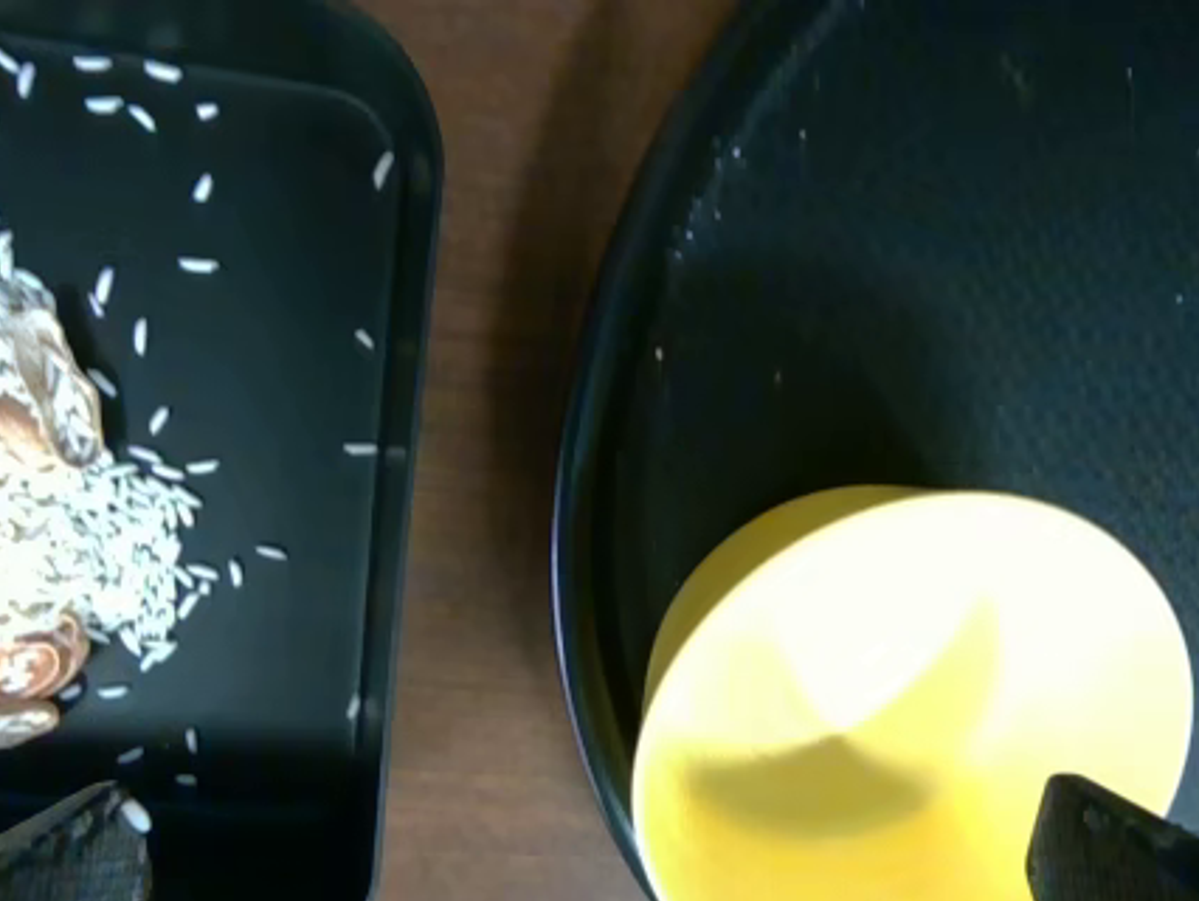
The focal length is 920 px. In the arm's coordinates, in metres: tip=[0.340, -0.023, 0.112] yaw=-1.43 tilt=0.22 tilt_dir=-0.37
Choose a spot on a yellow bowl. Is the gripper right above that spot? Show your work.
Yellow bowl: at (921, 651)
Where the gripper would land: (533, 516)
Error right in the image ≈ 0.095 m
Error up in the image ≈ -0.035 m
Image right, in the arm's axes = (cos(yaw), sin(yaw)) = (cos(-1.43), sin(-1.43)) = (0.140, -0.990)
Image up, in the arm's axes = (-sin(yaw), cos(yaw)) = (0.990, 0.140)
Move = error right * image right + error up * image up = 0.095 * (0.140, -0.990) + (-0.035) * (0.990, 0.140) = (-0.021, -0.099) m
Target = tip + move = (0.340, -0.023) + (-0.021, -0.099) = (0.319, -0.122) m
Distance to move = sqrt((-0.021)^2 + (-0.099)^2) = 0.101 m
Lined up (within 0.02 m)? 0.101 >= 0.02, so no
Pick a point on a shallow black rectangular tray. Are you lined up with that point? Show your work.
Shallow black rectangular tray: at (277, 392)
Where the gripper would land: (533, 516)
Error right in the image ≈ -0.055 m
Error up in the image ≈ 0.030 m
Image right, in the arm's axes = (cos(yaw), sin(yaw)) = (cos(-1.43), sin(-1.43)) = (0.140, -0.990)
Image up, in the arm's axes = (-sin(yaw), cos(yaw)) = (0.990, 0.140)
Move = error right * image right + error up * image up = -0.055 * (0.140, -0.990) + 0.030 * (0.990, 0.140) = (0.022, 0.059) m
Target = tip + move = (0.340, -0.023) + (0.022, 0.059) = (0.362, 0.036) m
Distance to move = sqrt(0.022^2 + 0.059^2) = 0.063 m
Lined up (within 0.02 m)? 0.063 >= 0.02, so no
